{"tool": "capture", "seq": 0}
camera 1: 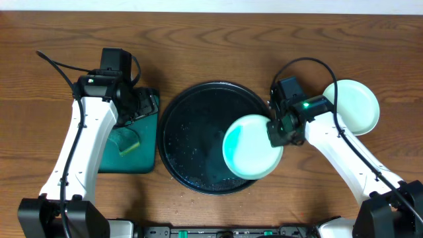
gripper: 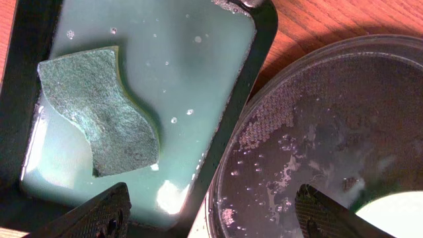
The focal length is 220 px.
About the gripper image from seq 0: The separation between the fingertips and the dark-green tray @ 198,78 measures 5.6 in.
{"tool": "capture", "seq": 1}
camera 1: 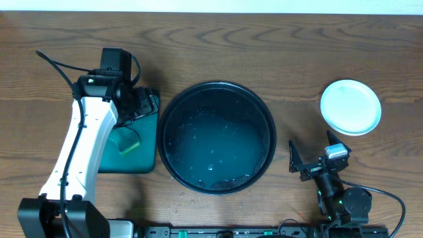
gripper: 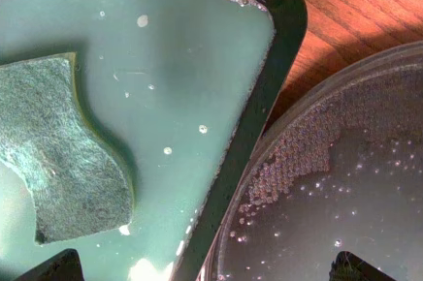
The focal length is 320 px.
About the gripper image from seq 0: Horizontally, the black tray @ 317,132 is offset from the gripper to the right.
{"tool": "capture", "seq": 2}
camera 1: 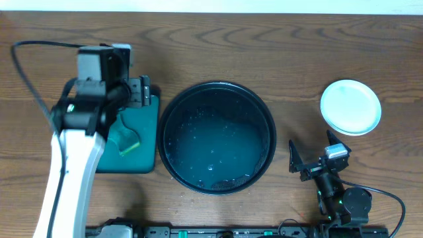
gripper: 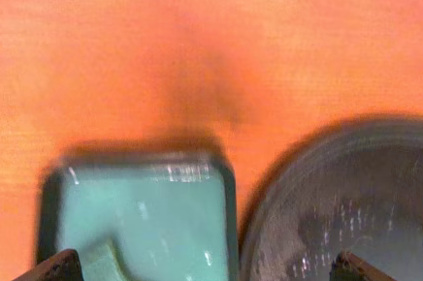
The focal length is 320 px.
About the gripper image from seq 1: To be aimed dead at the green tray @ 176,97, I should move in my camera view up.
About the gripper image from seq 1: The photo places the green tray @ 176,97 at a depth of 8.5 in.
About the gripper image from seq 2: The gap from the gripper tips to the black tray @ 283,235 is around 9.6 in.
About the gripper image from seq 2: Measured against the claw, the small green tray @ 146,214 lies left.
